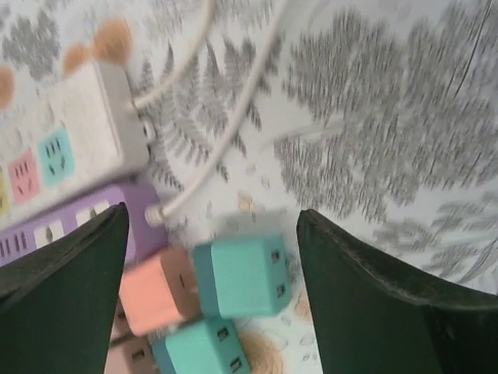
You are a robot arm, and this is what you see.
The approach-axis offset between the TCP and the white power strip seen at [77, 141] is 0.106 metres.
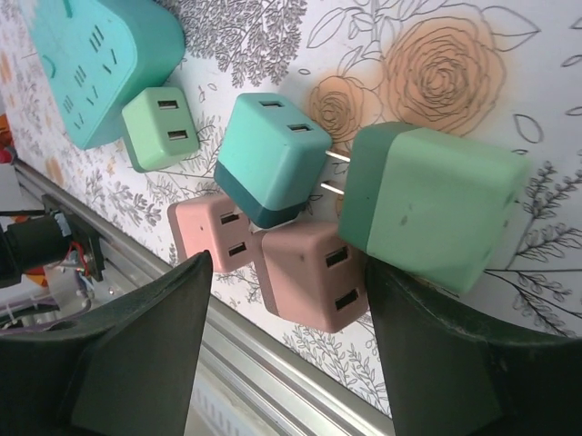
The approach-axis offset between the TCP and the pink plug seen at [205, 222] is 0.036 metres.
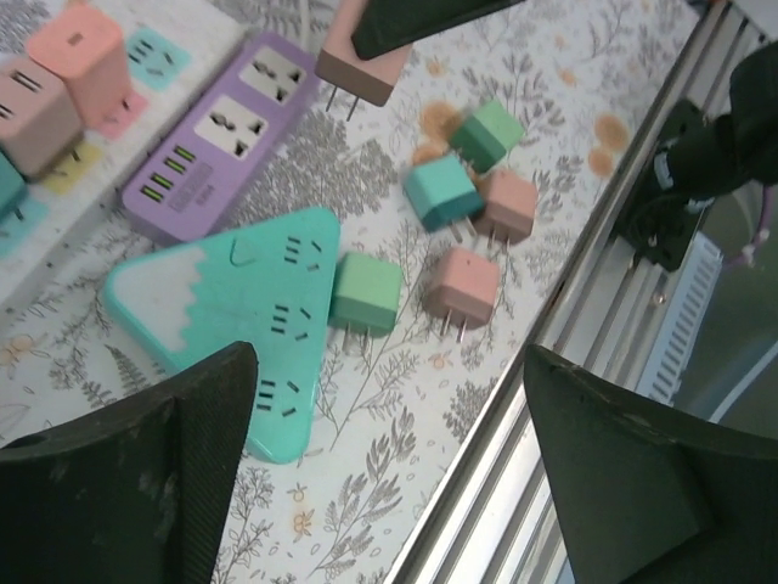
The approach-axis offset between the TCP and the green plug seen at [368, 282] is 0.115 metres.
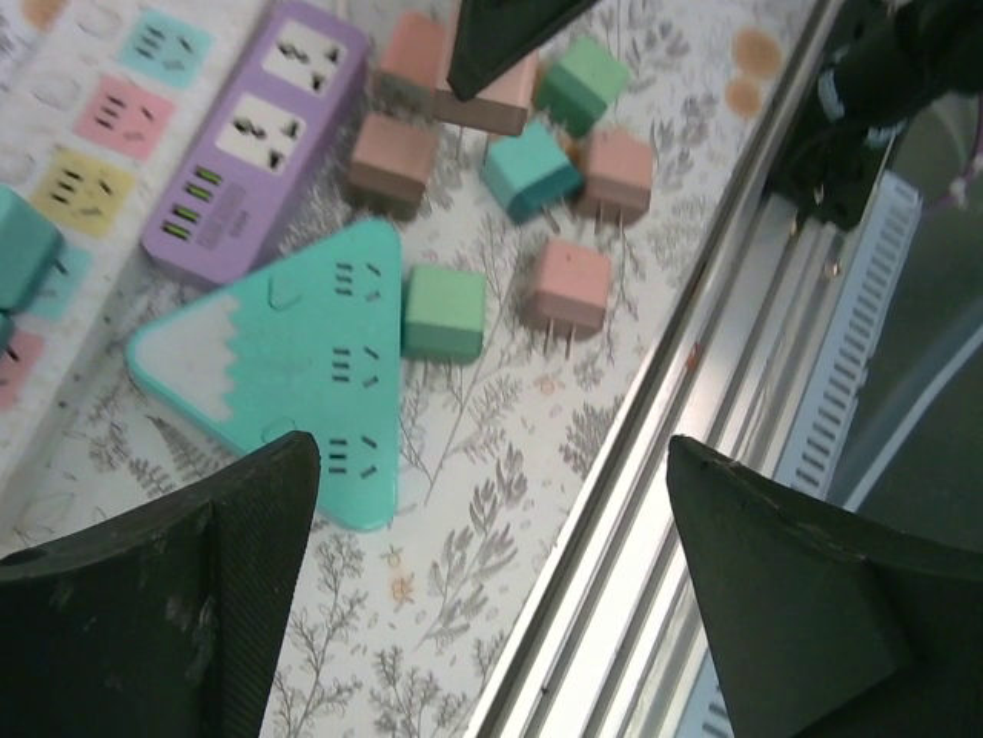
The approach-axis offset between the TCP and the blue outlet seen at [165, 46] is 0.225 metres.
